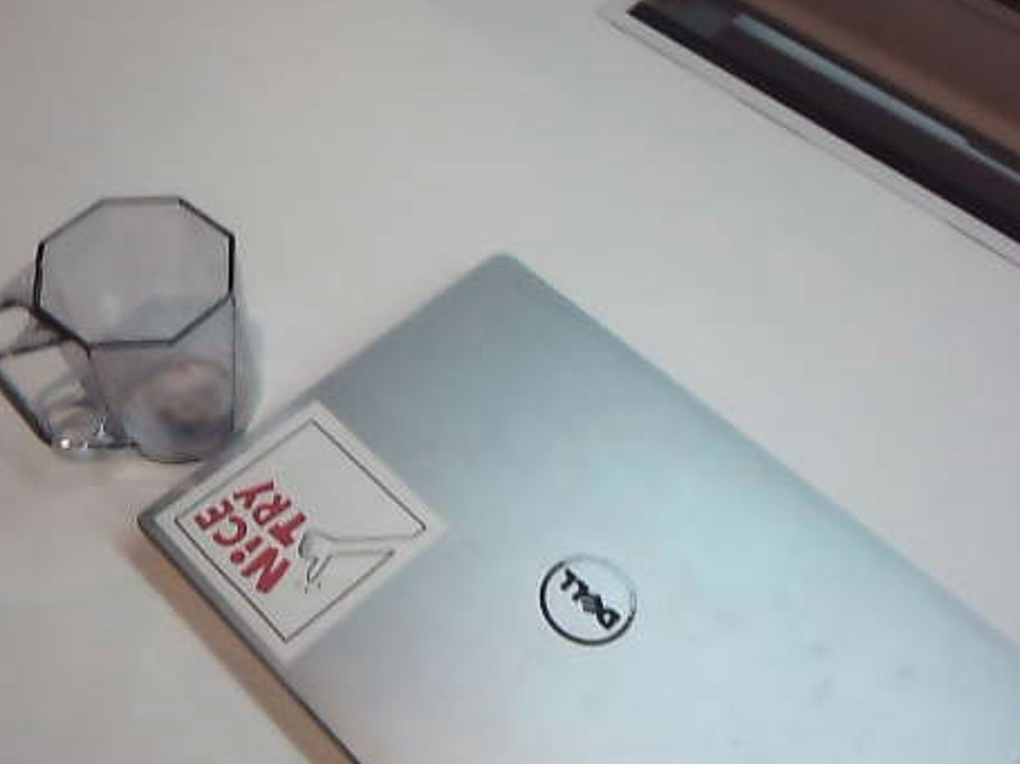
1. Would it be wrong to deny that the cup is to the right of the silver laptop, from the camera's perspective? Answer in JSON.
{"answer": "no"}
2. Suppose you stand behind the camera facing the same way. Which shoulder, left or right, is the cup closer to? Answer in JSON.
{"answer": "left"}
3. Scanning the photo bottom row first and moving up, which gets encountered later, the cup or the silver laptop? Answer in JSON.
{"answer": "the cup"}
